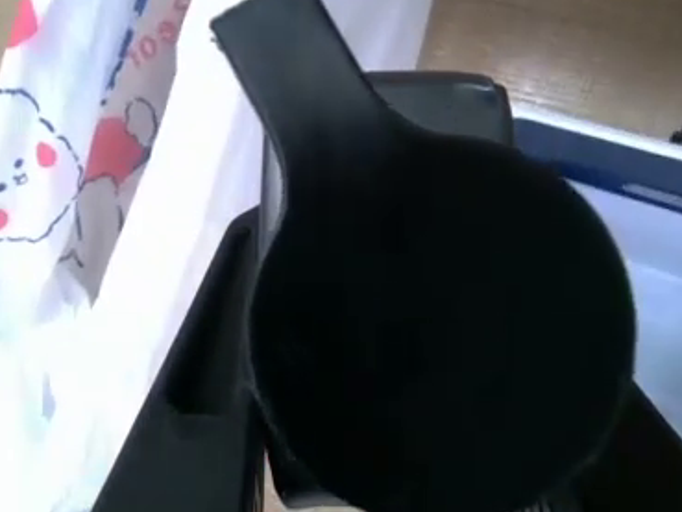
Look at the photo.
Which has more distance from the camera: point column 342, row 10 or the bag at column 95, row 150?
the bag at column 95, row 150
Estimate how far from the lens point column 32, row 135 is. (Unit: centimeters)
25.7 centimeters
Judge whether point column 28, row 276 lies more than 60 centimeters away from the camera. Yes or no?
no
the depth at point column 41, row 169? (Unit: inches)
10.6 inches
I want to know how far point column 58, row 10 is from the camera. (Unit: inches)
9.2 inches
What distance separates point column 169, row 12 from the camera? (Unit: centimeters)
27.9 centimeters
